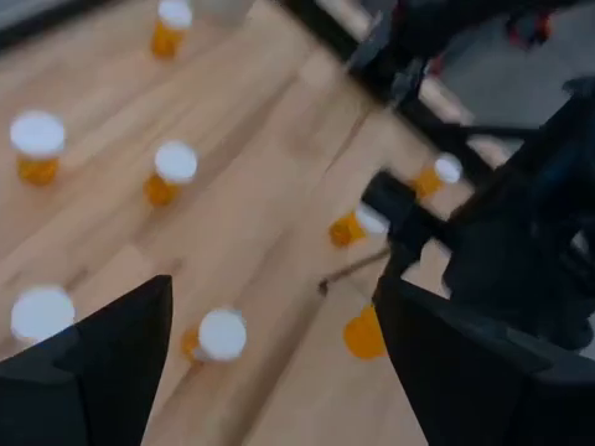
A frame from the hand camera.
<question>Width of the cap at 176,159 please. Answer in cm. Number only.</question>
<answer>4.4</answer>
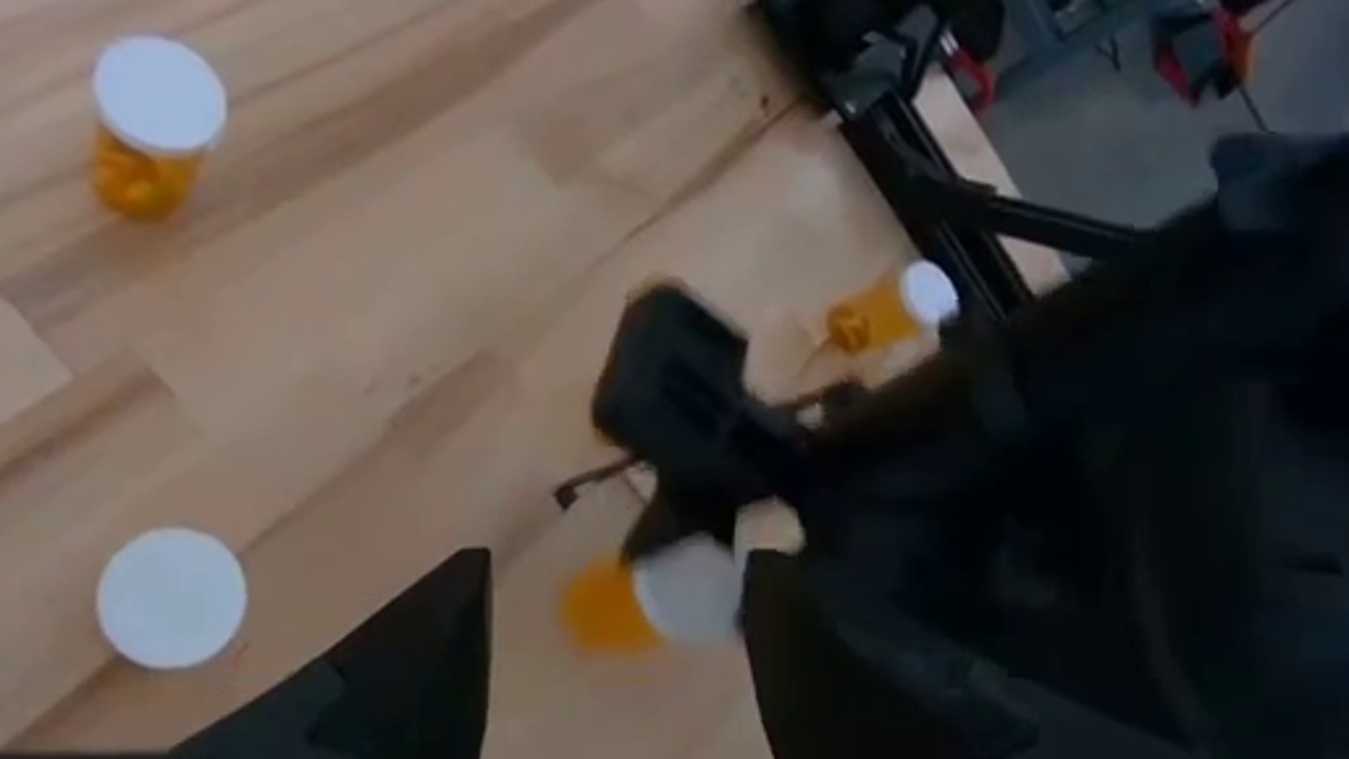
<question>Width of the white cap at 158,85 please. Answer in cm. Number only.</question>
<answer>4.4</answer>
